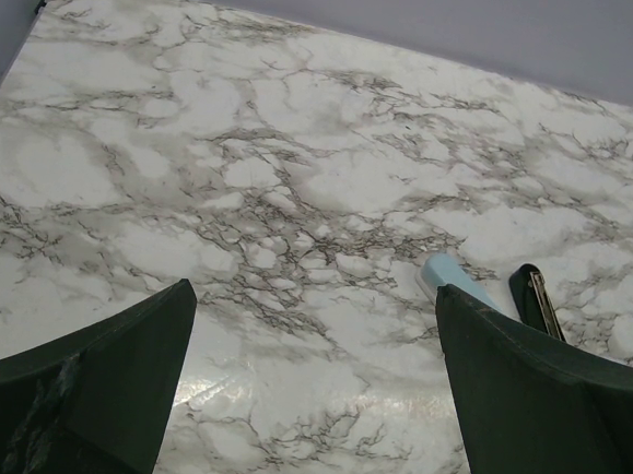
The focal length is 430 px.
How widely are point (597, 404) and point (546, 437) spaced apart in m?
0.018

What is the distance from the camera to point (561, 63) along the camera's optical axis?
23.79 inches

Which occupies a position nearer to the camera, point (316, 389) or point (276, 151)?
point (316, 389)

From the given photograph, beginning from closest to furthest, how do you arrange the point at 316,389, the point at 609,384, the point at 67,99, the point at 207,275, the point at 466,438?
the point at 609,384 → the point at 466,438 → the point at 316,389 → the point at 207,275 → the point at 67,99

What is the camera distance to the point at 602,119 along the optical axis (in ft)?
2.032

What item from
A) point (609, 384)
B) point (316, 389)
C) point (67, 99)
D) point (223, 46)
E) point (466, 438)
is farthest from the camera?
point (223, 46)

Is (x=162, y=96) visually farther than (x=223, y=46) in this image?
No

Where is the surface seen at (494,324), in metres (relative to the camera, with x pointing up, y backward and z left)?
(-0.021, -0.102, -0.043)

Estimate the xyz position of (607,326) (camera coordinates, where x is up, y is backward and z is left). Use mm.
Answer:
(-100, -464, -327)

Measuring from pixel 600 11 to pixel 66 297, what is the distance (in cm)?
68.9

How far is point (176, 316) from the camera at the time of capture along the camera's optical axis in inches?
5.28

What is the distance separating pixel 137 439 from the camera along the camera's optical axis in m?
0.108

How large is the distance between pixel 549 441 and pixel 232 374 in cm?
33.0

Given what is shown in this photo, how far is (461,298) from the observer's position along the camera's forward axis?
0.405 ft

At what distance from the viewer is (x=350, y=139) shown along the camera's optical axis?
1.666ft

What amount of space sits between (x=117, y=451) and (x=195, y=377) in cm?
28.1

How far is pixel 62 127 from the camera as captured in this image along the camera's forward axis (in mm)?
442

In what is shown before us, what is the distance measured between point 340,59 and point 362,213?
231 mm

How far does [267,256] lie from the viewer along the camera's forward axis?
424 millimetres

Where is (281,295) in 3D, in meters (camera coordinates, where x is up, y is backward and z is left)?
(-0.056, -0.409, 0.033)

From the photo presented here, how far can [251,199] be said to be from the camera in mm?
448

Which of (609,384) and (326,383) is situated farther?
(326,383)

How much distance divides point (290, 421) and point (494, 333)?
12.01 inches
